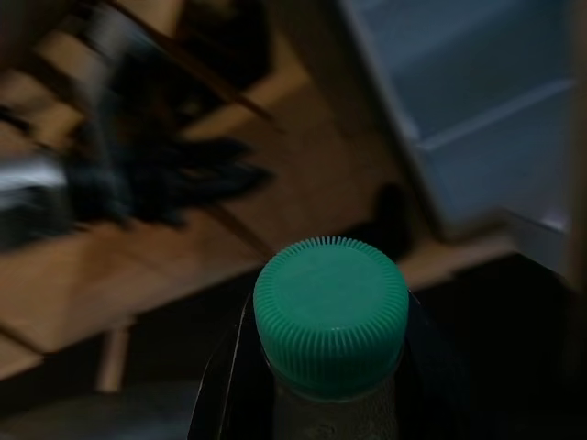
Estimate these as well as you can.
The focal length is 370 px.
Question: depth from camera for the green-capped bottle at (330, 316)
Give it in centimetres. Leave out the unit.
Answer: 6.4

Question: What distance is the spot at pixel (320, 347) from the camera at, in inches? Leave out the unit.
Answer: 2.4

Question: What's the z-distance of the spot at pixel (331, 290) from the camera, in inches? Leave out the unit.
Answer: 2.7

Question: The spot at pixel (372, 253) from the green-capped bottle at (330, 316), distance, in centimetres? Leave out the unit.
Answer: 1.8

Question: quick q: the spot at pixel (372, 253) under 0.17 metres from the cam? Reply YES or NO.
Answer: YES

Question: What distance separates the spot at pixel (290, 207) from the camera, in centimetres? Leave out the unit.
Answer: 96.1

